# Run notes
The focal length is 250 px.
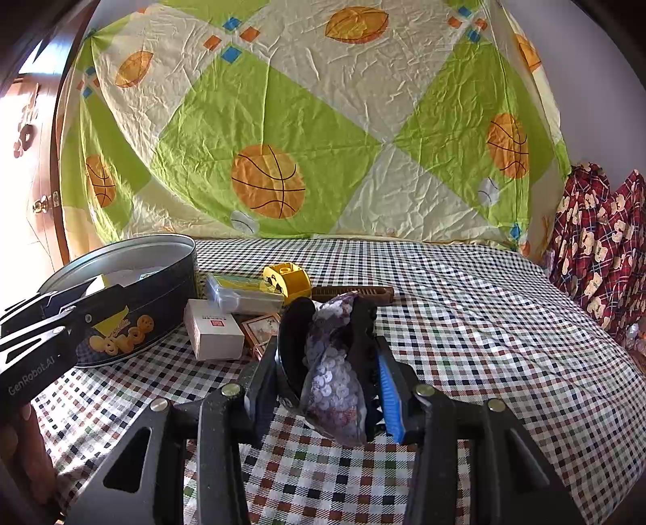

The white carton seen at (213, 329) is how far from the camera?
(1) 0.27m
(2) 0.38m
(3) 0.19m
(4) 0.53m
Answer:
(3)
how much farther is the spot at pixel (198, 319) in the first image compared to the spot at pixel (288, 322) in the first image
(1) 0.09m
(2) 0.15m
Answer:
(1)
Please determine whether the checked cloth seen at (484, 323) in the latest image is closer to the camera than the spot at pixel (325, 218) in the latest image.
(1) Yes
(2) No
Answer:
(1)
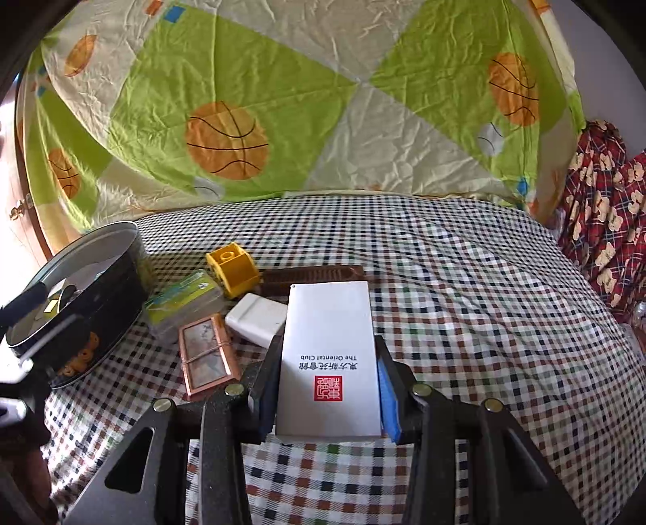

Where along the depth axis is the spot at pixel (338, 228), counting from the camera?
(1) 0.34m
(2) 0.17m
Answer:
(1)
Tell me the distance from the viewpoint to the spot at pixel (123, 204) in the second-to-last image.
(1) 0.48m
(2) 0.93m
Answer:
(1)
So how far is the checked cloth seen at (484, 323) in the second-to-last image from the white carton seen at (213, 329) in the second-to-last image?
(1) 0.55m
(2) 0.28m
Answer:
(2)
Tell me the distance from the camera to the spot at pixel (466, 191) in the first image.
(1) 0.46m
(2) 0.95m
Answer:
(1)
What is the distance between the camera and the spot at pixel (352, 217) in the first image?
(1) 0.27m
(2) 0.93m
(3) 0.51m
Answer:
(3)
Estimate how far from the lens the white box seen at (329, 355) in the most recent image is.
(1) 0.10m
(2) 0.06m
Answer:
(1)
